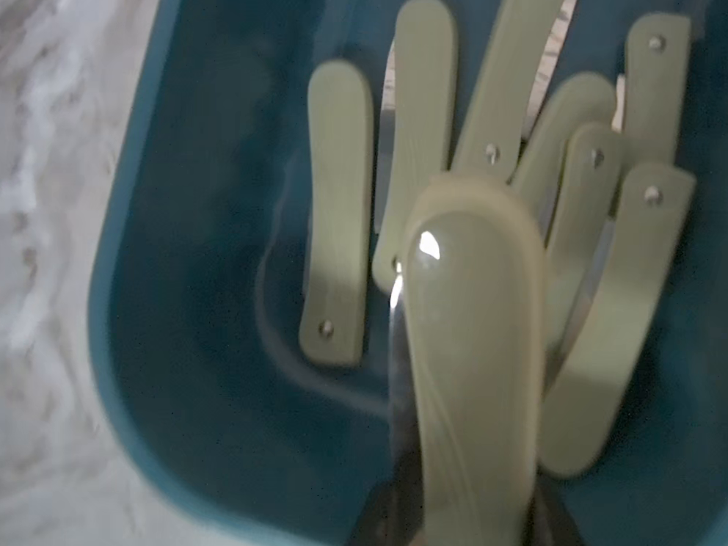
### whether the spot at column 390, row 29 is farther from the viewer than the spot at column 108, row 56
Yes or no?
No.

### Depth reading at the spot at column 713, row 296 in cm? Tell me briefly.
Somewhere near 12.4 cm.

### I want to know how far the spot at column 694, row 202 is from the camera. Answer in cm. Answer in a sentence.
The spot at column 694, row 202 sits about 13.9 cm away.

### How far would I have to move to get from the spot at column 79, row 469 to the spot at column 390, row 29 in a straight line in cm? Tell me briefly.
Roughly 18.9 cm.

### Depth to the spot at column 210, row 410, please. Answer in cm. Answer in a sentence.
It's about 15.4 cm away.

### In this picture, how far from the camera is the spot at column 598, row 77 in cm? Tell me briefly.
Maybe 15.0 cm.

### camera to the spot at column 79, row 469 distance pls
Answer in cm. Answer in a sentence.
The camera is 21.4 cm from the spot at column 79, row 469.

